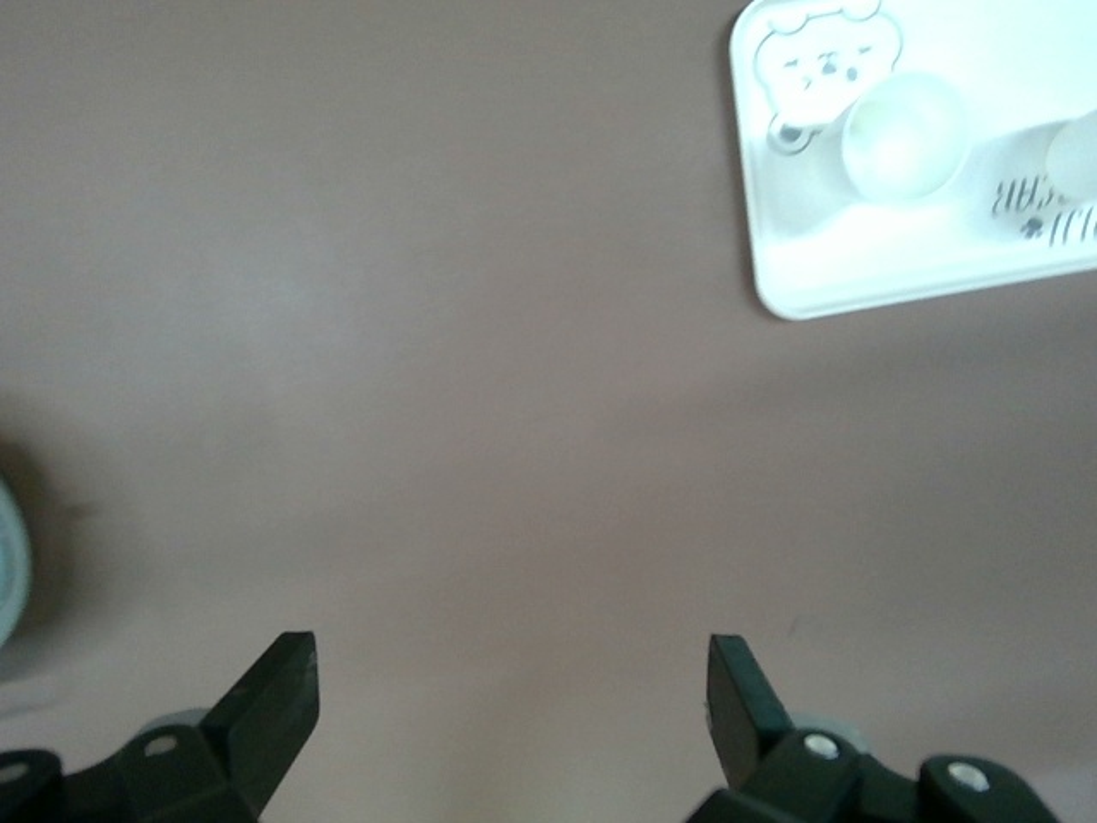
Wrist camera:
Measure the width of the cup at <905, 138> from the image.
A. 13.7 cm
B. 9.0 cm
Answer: B
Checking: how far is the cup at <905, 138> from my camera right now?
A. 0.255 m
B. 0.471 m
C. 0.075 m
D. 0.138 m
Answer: B
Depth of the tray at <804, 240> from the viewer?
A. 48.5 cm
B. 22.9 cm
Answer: A
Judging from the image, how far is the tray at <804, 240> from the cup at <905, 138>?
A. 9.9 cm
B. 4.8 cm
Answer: A
